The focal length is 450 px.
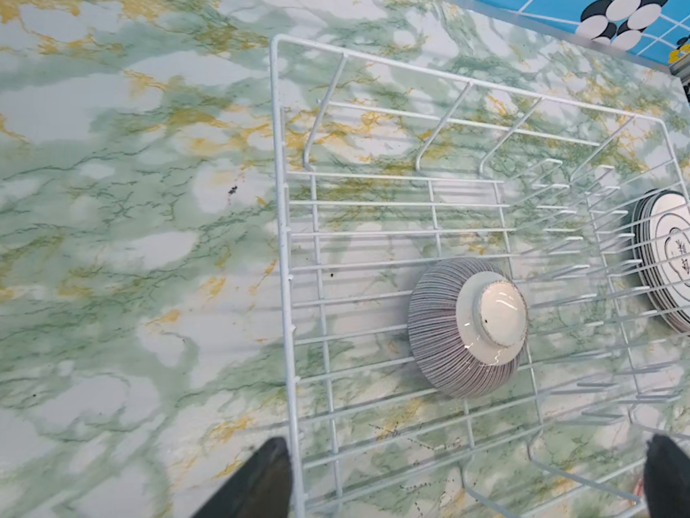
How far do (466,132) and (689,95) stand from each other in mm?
613

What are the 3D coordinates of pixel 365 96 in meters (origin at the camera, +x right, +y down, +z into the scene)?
(0.024, -0.156, 0.458)

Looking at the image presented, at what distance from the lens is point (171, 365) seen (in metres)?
0.354

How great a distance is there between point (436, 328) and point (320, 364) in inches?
3.76

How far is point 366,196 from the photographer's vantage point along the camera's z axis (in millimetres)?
430

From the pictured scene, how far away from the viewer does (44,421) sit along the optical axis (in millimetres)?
330

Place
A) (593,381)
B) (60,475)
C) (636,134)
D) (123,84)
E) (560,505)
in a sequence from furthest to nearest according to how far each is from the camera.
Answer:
(636,134)
(593,381)
(560,505)
(123,84)
(60,475)

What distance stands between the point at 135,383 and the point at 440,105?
36.0cm

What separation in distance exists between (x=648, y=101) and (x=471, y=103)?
388 mm

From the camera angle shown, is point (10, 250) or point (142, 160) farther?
point (142, 160)

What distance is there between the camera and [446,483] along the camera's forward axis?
1.277 ft

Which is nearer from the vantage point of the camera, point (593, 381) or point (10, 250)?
point (10, 250)

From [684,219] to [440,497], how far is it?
19.00 inches

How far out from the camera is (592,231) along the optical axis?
521 mm

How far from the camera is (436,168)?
0.464m

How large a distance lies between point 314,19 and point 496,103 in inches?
8.94

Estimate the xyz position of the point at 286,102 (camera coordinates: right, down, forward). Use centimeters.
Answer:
(-4.9, -13.5, 42.7)

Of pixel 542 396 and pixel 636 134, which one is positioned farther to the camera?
pixel 636 134

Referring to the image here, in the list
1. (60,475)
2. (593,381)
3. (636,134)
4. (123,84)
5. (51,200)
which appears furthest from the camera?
(636,134)

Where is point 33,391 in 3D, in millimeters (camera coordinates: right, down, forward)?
(-170, 67, 332)

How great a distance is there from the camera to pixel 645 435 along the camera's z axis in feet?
1.535

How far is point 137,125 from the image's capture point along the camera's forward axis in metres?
0.383

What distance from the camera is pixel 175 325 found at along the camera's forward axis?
0.361 meters
